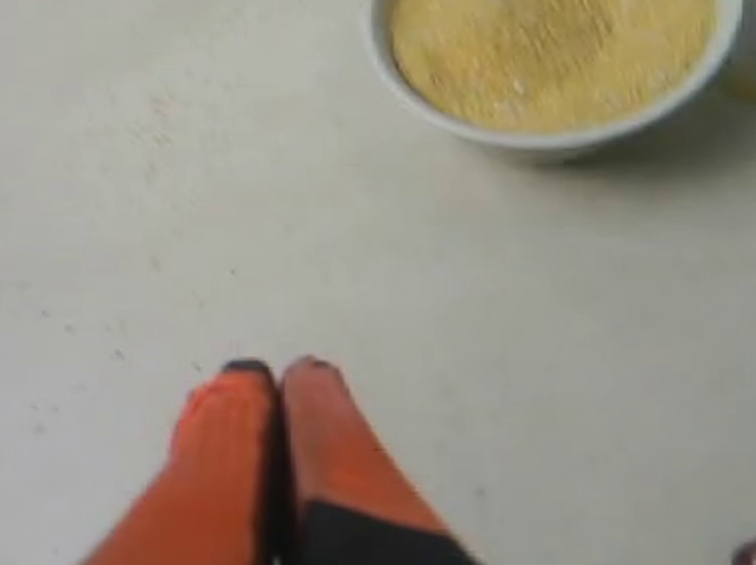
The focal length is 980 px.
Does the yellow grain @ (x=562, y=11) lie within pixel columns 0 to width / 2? No.
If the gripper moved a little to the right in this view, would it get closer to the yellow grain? Yes.
